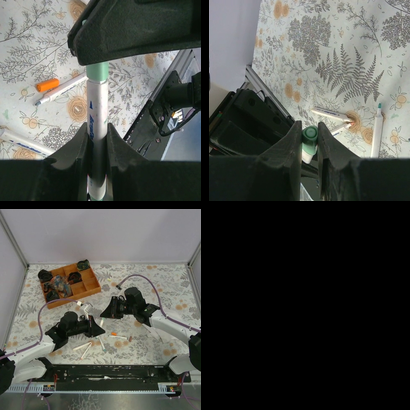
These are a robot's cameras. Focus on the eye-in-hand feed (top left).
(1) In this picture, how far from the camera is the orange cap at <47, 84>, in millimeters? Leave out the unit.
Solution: 249
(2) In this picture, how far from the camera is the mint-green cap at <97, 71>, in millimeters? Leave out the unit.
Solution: 93
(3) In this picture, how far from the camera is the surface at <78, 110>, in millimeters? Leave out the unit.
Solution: 289
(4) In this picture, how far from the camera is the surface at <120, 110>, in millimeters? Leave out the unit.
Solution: 358
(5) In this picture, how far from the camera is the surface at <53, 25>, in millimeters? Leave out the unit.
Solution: 280
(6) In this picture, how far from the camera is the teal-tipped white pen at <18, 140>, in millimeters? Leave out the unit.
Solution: 211
